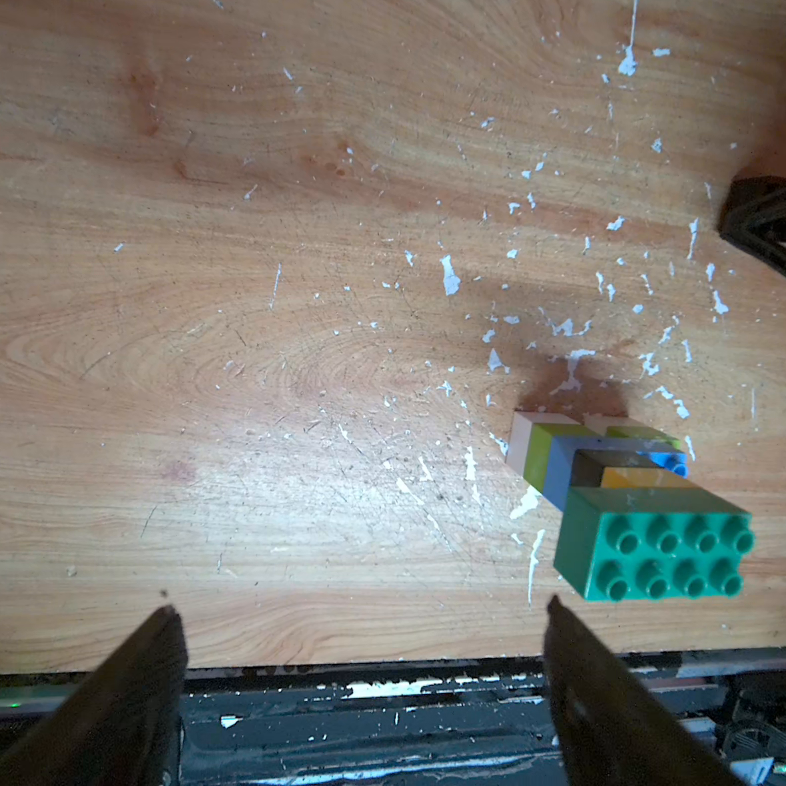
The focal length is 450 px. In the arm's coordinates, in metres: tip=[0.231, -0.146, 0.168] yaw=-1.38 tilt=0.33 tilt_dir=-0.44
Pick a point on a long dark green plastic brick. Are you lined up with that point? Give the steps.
Long dark green plastic brick: pixel (645, 543)
Spot straight below the gripper: (300, 414)
Offset right in the image ~ 0.109 m
Offset up in the image ~ -0.017 m
Image right, in the arm's axes = (cos(yaw), sin(yaw)) = (cos(-1.38), sin(-1.38)) = (0.190, -0.982)
Image up, in the arm's axes = (-sin(yaw), cos(yaw)) = (0.982, 0.190)
Move = offset right * image right + offset up * image up = 0.109 * (0.190, -0.982) + (-0.017) * (0.982, 0.190) = (0.004, -0.110) m
New position = tip + move = (0.231, -0.146) + (0.004, -0.110) = (0.235, -0.256) m
Distance to move = sqrt(0.004**2 + (-0.110)**2) = 0.110 m
Lined up (within 0.02 m)? 0.110 >= 0.02, so no
